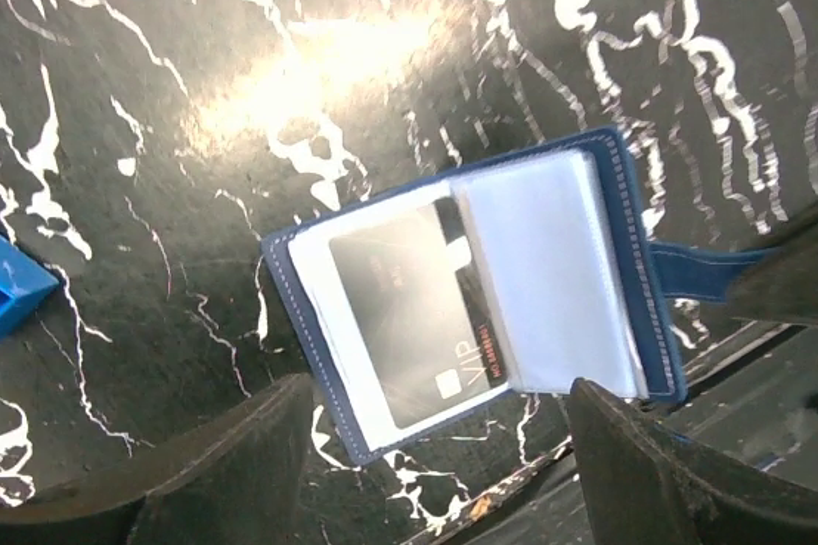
### With image x growing to the right, if the target is the small blue brick at (19, 284) and the gripper is at the dark grey credit card at (409, 279), is the error (target x minus gripper x) positive or negative?
negative

### If a tool must reach the small blue brick at (19, 284) from the side not facing the dark grey credit card at (409, 279), is that right or left, from the camera's view?
left

